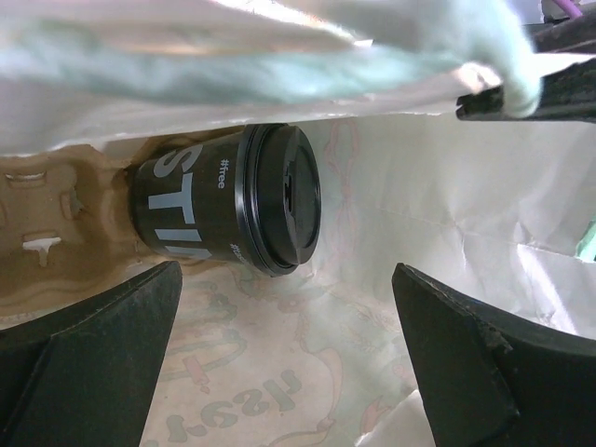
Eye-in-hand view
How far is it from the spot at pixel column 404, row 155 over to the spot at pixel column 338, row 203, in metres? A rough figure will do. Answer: 0.06 m
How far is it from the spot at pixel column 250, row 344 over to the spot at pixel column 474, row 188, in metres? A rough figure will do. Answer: 0.13 m
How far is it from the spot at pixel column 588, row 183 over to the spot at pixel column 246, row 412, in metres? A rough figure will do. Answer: 0.14 m
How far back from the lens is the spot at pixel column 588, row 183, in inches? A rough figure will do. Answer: 4 in
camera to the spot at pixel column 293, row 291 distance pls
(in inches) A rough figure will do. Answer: 9 in
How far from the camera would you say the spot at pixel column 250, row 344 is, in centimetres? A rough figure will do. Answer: 19 cm
